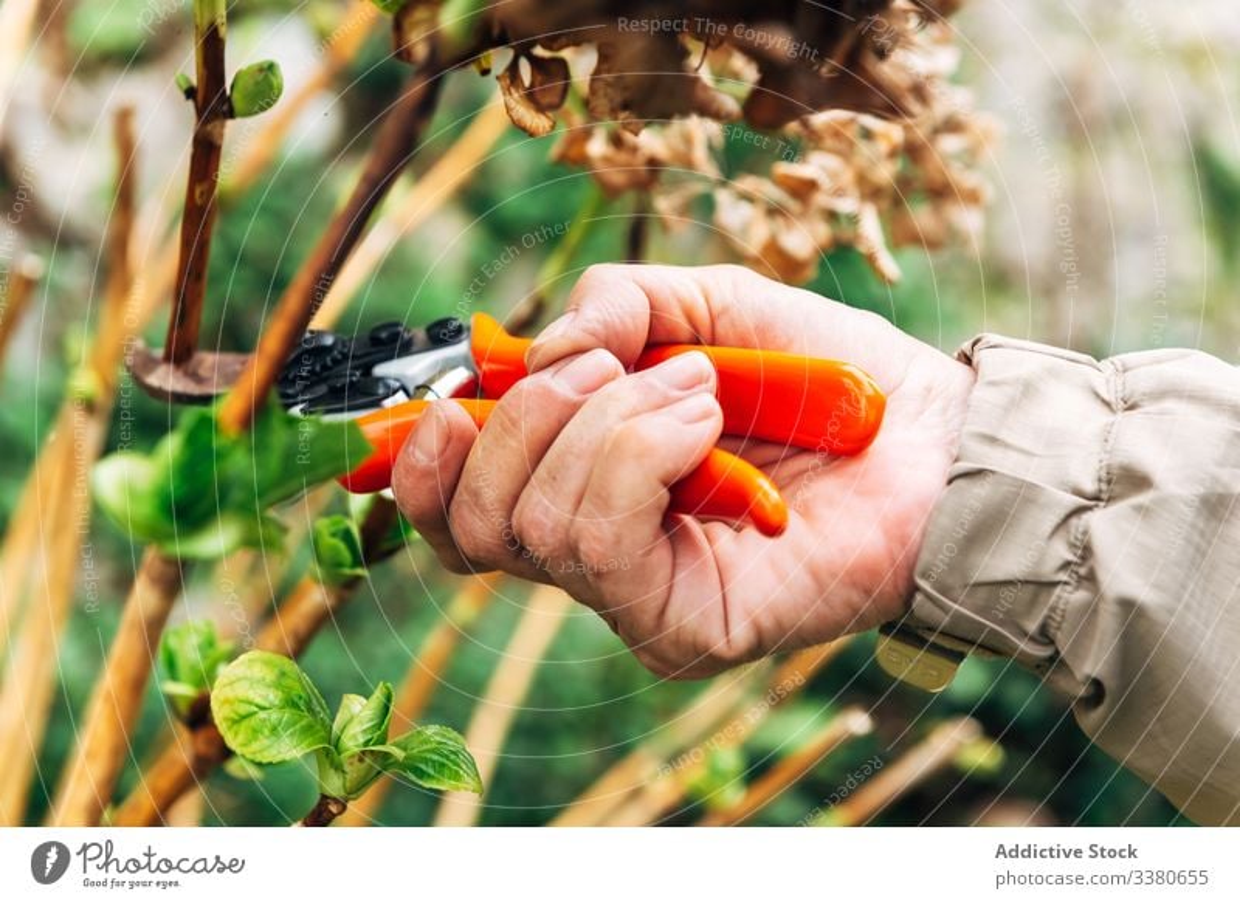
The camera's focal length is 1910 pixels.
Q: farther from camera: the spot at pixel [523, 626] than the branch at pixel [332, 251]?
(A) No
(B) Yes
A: B
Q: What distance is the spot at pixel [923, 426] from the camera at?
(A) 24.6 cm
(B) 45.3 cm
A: B
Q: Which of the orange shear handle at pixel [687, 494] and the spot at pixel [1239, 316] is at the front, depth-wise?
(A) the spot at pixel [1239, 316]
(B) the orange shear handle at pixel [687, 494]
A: B
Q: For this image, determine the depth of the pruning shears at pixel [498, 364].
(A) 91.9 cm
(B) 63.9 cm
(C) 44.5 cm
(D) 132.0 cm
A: C
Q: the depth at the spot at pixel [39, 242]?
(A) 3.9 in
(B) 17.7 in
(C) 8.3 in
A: B
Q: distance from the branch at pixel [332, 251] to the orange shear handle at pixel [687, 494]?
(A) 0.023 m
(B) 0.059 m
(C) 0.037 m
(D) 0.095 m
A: D
